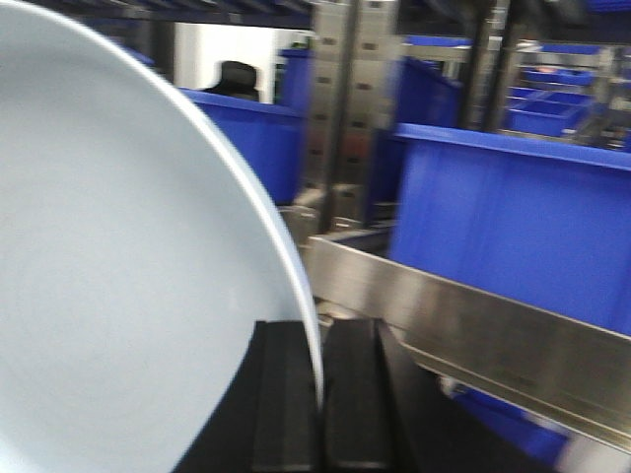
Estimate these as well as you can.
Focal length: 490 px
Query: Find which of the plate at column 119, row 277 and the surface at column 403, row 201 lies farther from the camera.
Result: The surface at column 403, row 201
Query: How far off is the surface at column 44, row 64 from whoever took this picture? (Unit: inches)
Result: ~5.1in
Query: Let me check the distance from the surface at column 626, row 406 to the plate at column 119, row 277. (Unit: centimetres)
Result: ~45.8cm
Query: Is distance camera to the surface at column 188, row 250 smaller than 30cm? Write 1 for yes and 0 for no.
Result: 1
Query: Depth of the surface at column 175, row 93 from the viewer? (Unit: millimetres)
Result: ~111mm
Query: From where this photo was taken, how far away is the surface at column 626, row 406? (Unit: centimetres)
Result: ~42.7cm
